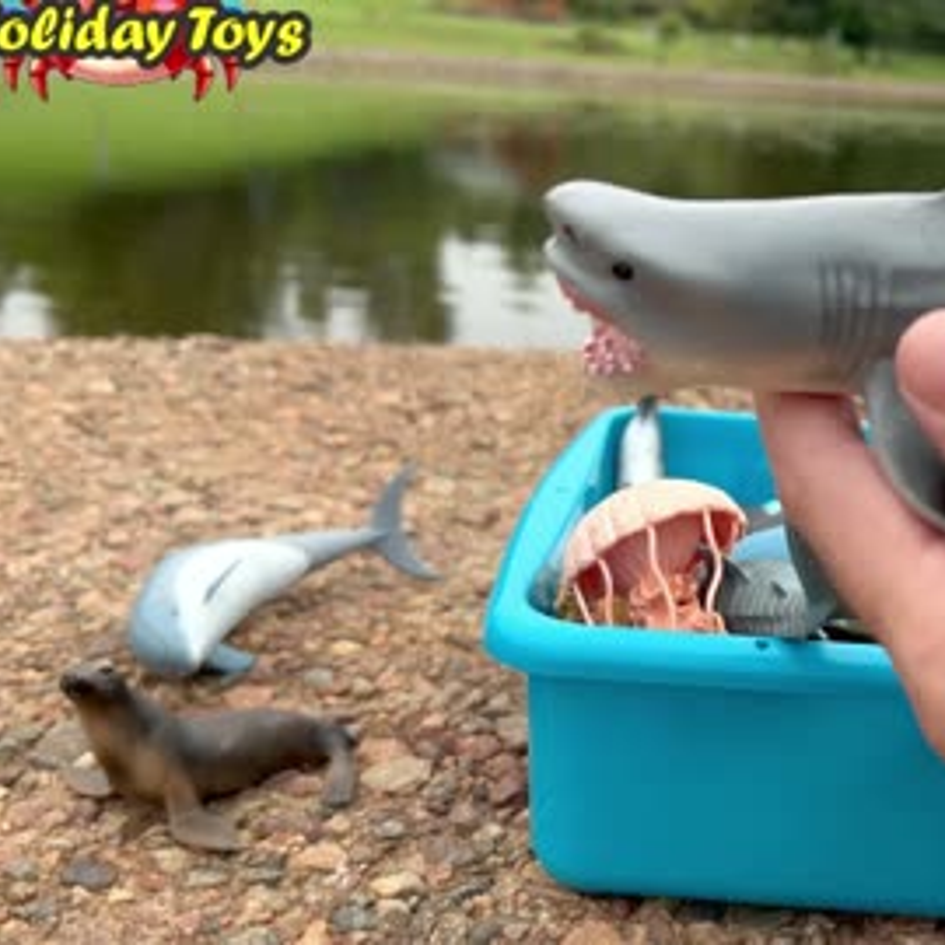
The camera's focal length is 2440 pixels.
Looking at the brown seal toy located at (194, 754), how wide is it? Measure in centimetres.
4.2
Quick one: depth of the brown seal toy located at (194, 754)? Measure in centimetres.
80.1
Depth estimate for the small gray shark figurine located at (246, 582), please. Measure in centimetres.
93.8
